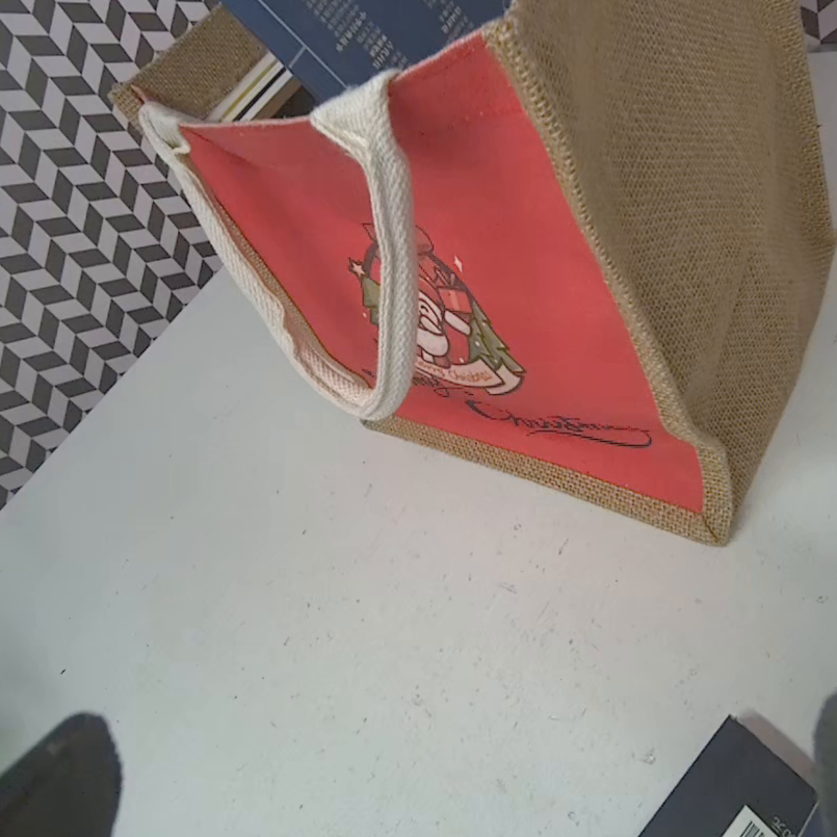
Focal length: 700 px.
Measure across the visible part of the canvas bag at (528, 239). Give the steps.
Actual span ≈ 25.8 cm
Opposite edges: (307, 379), (806, 66)
Apparent span = sqrt((806 - 307)^2 + (379 - 66)^2) = 589 px
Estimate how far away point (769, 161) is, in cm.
29.5
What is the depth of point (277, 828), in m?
0.320
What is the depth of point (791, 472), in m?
0.317
